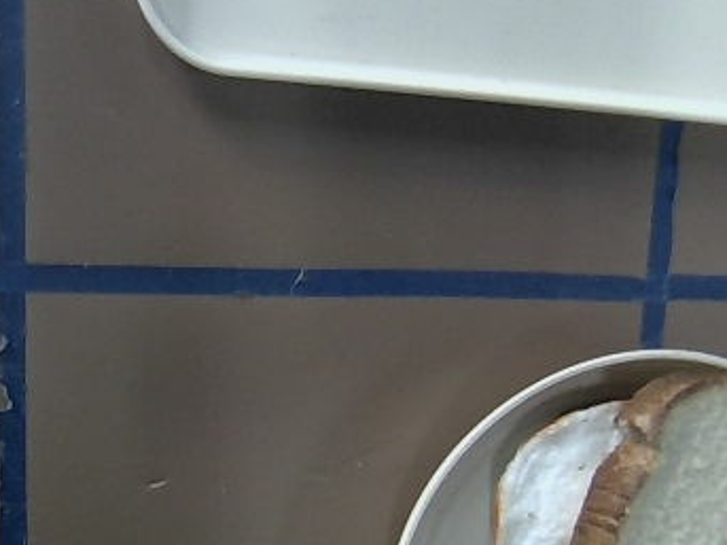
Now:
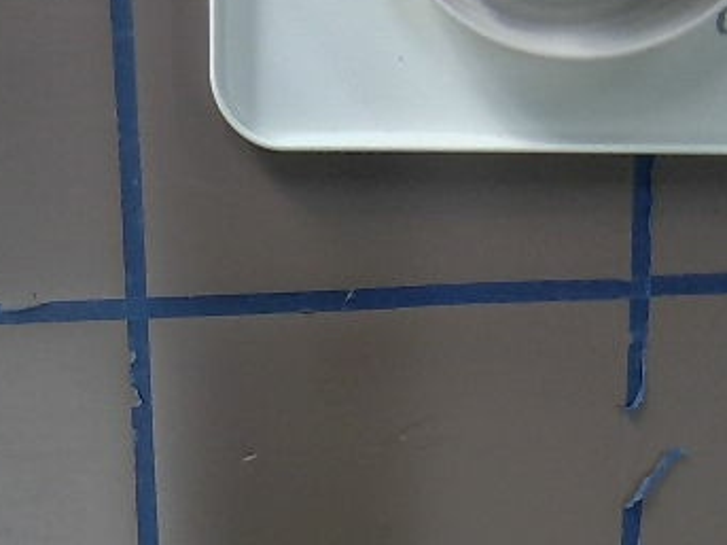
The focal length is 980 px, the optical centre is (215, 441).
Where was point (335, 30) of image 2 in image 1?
out of view
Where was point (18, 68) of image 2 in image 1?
out of view
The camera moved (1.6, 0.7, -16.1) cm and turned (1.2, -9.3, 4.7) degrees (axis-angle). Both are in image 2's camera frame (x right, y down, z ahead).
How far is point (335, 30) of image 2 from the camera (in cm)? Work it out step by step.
Match in image 1: out of view, so can't triangulate
Depth by eye ≈ 45.0 cm
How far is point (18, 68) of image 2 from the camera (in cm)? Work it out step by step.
Match in image 1: out of view, so can't triangulate
Depth by eye ≈ 45.1 cm
